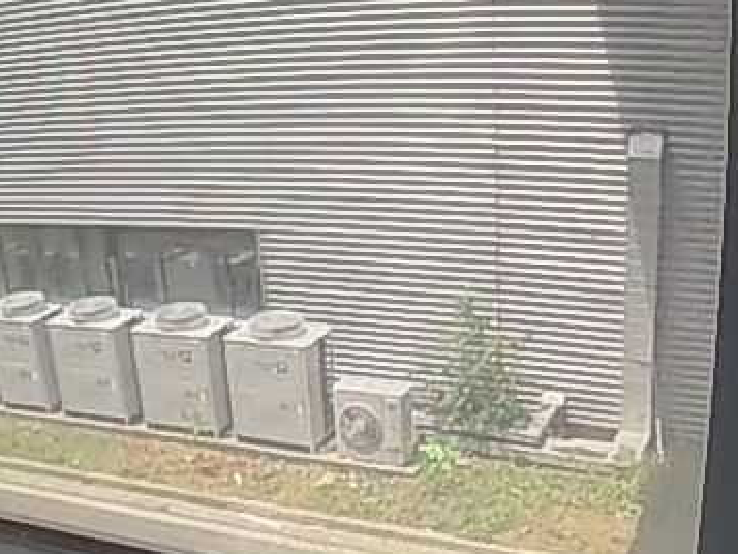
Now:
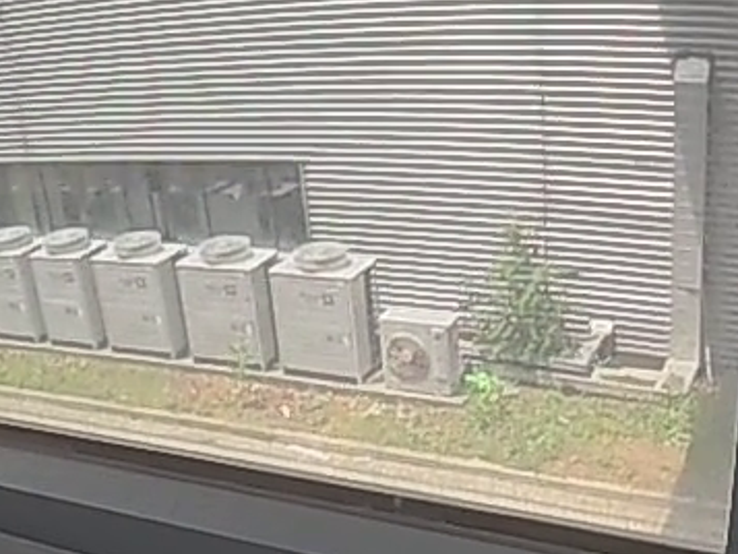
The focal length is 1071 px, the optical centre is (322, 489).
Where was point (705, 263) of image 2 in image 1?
[659, 337]
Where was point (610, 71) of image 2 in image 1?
[564, 145]
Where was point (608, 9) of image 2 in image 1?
[563, 83]
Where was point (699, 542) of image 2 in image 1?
out of view
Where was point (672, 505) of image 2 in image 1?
out of view
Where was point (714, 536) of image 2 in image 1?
out of view
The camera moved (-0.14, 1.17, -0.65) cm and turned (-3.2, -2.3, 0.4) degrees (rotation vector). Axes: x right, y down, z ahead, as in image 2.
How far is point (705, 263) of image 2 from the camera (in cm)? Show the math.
Same point in image 1: (659, 337)
Lens distortion: too large to triangulate
Depth ≈ 59.4 cm
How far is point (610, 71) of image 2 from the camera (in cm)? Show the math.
Same point in image 1: (564, 145)
Lens distortion: too large to triangulate
Depth ≈ 56.4 cm
